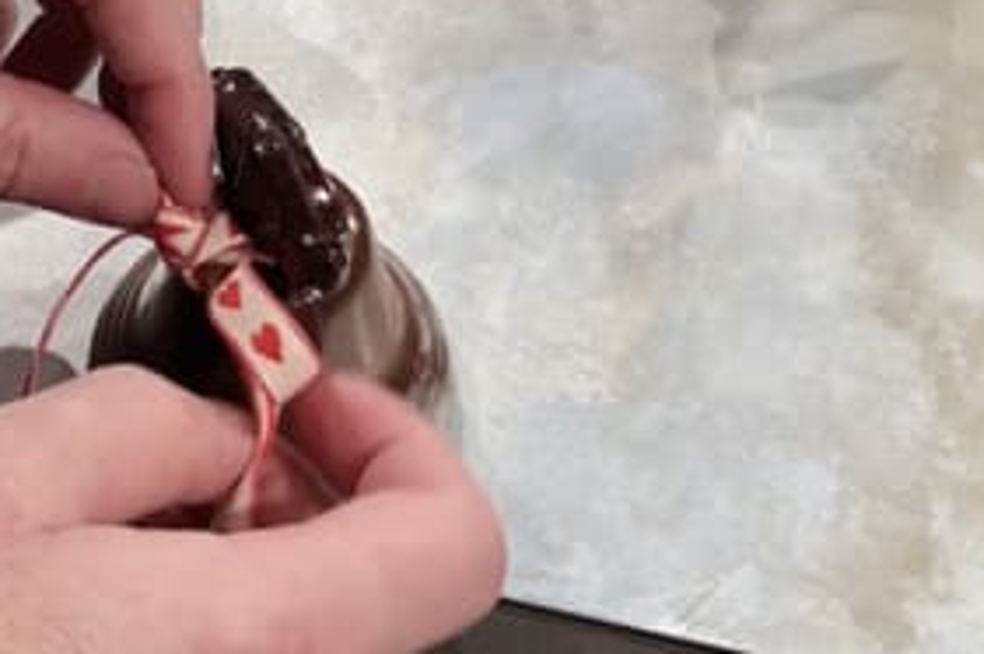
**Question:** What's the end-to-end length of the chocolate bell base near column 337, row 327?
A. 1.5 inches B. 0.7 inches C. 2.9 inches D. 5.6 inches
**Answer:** C.

